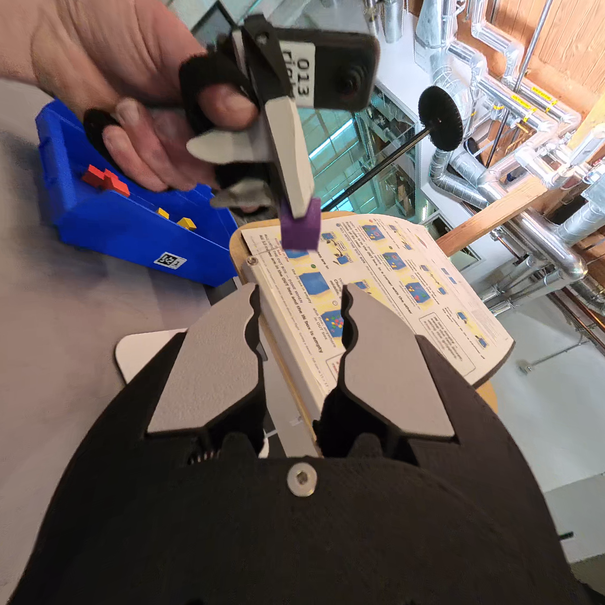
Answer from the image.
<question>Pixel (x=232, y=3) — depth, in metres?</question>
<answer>3.639 m</answer>
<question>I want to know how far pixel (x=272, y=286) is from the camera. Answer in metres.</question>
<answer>0.286 m</answer>
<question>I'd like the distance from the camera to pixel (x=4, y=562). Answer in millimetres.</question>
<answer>153 mm</answer>
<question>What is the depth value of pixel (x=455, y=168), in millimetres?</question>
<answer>3226 mm</answer>
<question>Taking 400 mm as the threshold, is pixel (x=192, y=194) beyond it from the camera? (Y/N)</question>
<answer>Y</answer>
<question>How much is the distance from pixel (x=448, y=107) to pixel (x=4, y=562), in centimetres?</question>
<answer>210.4 cm</answer>
